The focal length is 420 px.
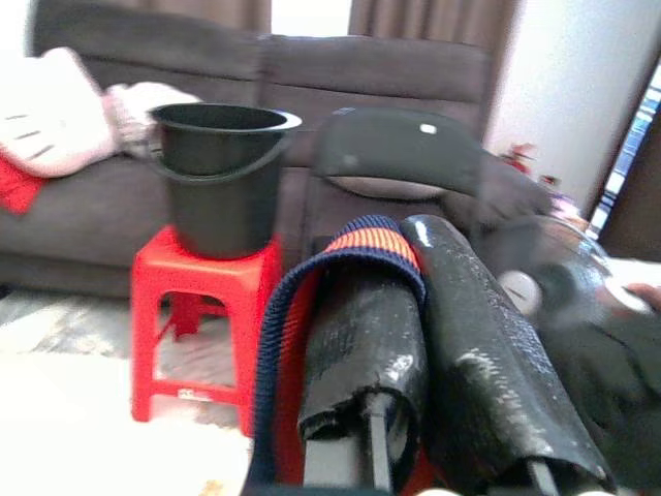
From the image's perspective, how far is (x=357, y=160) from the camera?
3.385ft

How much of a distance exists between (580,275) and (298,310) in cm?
113.5

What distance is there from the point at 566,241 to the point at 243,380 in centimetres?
85.7

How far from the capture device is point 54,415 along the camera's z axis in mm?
1000

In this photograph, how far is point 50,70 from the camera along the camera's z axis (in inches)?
46.81

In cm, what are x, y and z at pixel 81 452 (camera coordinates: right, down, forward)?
(-55.7, 46.3, 92.5)

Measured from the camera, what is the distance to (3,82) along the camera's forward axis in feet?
3.47

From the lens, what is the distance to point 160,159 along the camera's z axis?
86.1 centimetres

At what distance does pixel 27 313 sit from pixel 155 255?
754mm

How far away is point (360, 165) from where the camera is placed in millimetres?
1033

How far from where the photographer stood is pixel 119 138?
1.34 metres

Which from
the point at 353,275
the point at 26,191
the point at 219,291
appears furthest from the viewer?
the point at 26,191

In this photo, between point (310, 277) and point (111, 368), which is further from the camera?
point (111, 368)

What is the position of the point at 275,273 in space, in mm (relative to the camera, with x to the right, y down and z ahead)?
(-137, 73, 1030)

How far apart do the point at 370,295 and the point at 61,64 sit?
154.4cm

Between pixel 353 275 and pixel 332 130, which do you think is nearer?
pixel 353 275

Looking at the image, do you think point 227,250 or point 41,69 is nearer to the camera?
point 227,250

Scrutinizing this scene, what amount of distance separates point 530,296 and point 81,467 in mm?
1063

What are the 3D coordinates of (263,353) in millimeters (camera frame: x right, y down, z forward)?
(-11, 18, 68)

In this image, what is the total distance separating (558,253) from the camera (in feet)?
3.42

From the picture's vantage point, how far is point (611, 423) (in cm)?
59.7

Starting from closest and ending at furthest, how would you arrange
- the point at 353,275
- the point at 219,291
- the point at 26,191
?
the point at 353,275 → the point at 219,291 → the point at 26,191

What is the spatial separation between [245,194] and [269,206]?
63mm
